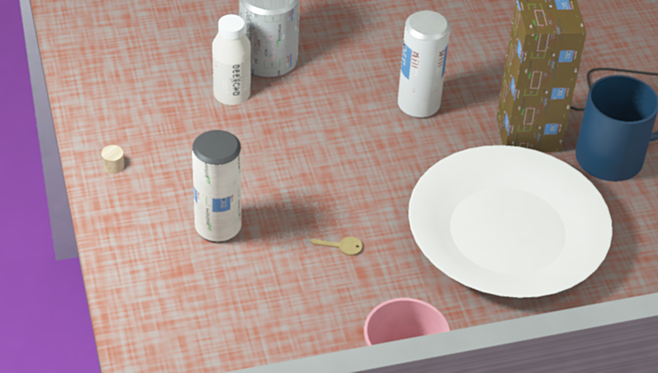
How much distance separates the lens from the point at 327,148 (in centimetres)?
184.8

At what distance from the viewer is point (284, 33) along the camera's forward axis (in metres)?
1.88

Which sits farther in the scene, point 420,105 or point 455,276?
point 420,105

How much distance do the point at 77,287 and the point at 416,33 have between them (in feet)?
3.13

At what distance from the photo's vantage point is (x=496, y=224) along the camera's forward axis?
69.60 inches

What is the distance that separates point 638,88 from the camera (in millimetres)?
1816

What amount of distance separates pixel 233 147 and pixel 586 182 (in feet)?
1.41

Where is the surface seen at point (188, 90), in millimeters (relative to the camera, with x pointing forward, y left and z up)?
(1908, 175, 120)

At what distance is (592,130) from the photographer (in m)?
1.79

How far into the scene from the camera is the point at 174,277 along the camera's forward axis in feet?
5.58

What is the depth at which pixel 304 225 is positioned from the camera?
176.1cm

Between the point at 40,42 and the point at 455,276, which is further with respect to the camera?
the point at 40,42

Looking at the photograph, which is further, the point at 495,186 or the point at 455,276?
the point at 495,186

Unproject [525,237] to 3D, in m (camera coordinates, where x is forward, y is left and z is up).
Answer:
(1.757, -0.226, -0.058)

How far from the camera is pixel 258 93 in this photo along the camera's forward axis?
1909 mm

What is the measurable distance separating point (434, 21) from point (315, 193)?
9.78 inches

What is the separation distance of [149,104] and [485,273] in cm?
47.8
